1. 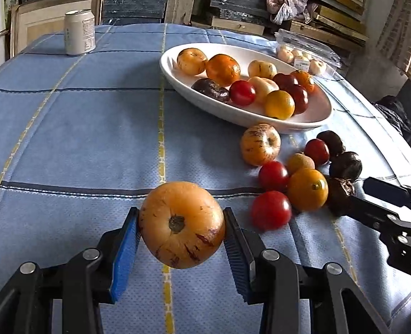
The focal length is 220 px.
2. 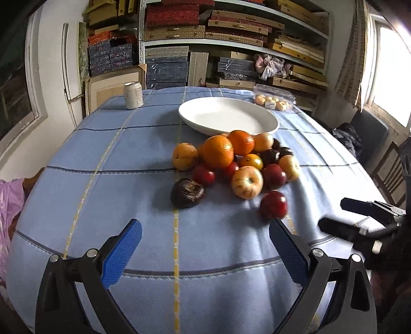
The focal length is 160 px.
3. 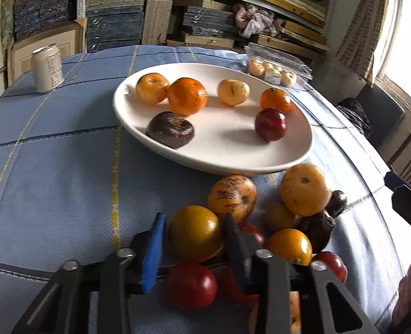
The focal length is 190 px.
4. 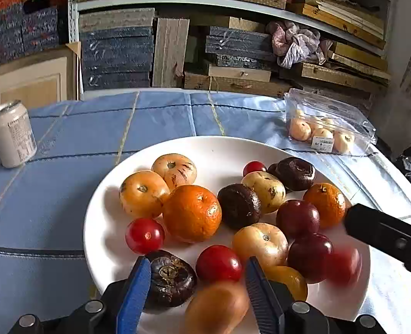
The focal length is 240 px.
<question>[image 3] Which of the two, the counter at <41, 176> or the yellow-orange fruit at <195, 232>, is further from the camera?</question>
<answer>The counter</answer>
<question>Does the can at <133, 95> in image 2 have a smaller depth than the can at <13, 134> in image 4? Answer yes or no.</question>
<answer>No</answer>
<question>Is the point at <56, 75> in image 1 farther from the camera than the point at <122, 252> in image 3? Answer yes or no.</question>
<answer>Yes</answer>
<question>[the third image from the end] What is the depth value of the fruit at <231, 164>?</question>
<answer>Roughly 23.6 cm</answer>
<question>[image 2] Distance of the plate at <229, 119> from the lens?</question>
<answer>Roughly 40.4 cm</answer>
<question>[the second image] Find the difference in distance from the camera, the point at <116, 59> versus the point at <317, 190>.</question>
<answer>Roughly 78.9 cm</answer>
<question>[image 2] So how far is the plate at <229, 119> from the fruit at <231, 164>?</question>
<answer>Roughly 21.6 cm</answer>
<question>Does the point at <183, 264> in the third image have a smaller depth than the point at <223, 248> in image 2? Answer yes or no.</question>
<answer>Yes</answer>
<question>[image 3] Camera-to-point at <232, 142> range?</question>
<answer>Roughly 20.7 cm</answer>
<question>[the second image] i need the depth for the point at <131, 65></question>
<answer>Roughly 110.8 cm</answer>
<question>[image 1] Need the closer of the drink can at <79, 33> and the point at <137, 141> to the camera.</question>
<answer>The point at <137, 141></answer>
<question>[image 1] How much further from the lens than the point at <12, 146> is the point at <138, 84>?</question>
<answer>Roughly 11.6 cm</answer>
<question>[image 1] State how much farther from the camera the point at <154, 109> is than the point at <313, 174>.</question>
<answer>Roughly 7.7 cm</answer>
